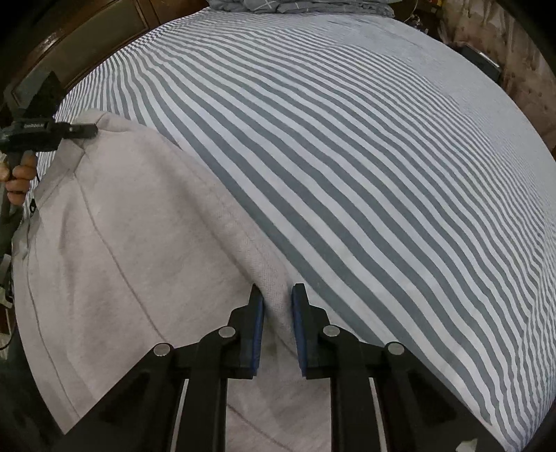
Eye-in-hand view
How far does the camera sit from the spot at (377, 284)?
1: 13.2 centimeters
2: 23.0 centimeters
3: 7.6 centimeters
1
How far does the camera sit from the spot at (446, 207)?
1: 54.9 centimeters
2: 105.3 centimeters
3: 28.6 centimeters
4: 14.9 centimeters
4
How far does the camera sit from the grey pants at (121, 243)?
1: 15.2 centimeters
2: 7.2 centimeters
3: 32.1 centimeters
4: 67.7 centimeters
1
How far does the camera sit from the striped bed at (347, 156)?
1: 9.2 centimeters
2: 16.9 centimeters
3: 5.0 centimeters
2
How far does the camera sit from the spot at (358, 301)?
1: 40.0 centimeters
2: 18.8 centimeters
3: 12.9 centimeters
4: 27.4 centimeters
3
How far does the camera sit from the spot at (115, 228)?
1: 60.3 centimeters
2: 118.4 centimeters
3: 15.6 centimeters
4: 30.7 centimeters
3
